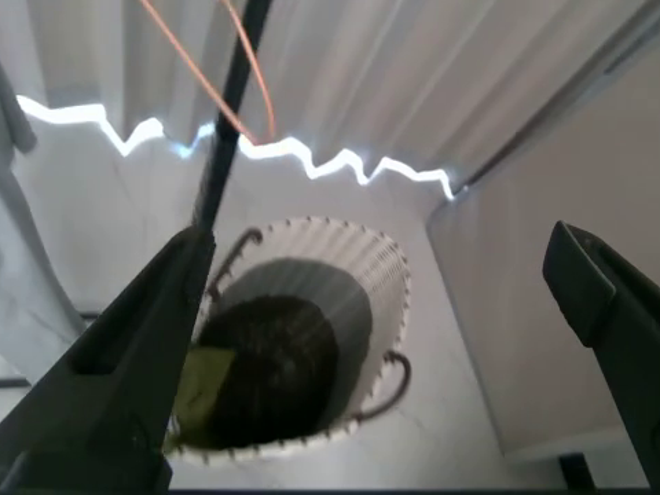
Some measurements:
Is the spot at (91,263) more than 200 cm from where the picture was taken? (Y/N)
N
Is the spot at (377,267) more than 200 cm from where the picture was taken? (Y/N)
N
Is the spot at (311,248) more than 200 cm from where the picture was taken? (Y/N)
N
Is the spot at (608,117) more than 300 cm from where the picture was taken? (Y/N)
N
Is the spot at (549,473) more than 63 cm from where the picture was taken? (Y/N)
Y
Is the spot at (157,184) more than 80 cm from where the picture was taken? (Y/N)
Y
